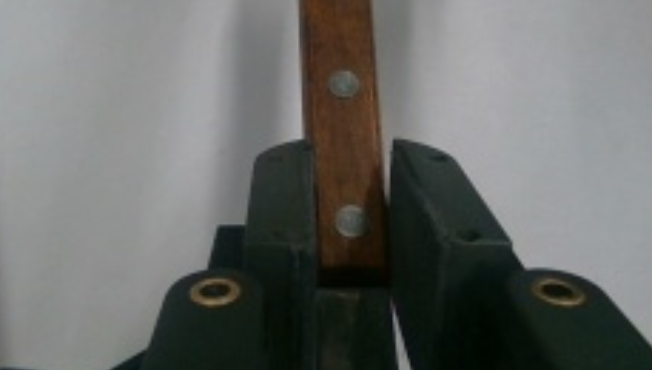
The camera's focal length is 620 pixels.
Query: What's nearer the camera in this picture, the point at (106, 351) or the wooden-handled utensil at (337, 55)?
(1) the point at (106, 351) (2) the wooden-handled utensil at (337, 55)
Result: 2
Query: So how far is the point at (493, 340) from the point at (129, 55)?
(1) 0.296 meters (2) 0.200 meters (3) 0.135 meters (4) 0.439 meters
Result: 3
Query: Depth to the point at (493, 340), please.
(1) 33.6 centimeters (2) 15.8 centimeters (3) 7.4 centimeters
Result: 3
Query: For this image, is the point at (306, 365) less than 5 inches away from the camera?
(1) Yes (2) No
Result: 1
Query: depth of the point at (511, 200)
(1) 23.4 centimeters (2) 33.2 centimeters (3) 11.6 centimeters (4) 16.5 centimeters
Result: 4
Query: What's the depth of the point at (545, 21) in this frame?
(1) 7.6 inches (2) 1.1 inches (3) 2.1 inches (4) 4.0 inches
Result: 1
